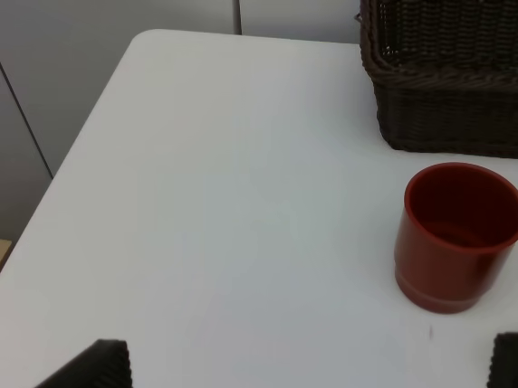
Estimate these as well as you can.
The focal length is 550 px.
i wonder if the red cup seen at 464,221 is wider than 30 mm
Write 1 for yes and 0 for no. 1
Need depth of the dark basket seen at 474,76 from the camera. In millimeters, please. ~434 mm
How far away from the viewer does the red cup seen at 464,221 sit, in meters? ~0.426 m
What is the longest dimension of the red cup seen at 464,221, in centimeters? ~10.9 cm
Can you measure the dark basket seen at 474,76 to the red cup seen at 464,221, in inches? ~4.5 in
